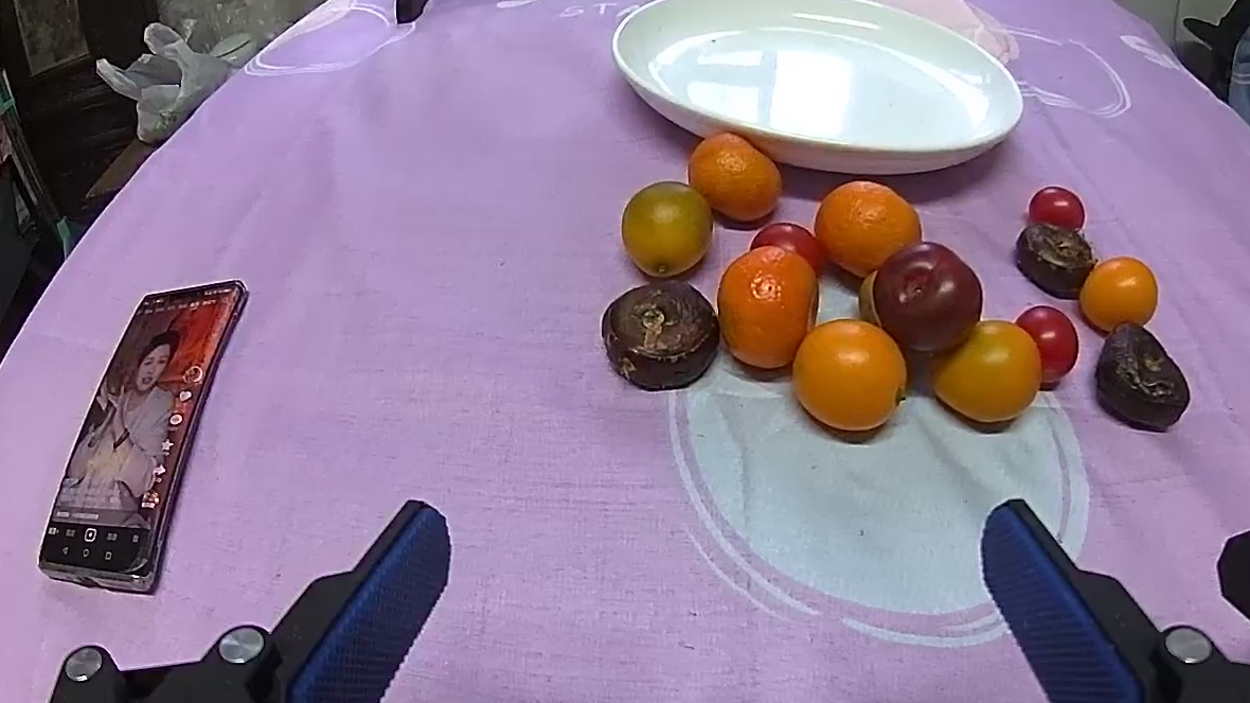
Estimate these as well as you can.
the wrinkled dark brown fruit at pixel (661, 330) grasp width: 41 mm
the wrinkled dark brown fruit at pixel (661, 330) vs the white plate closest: The wrinkled dark brown fruit
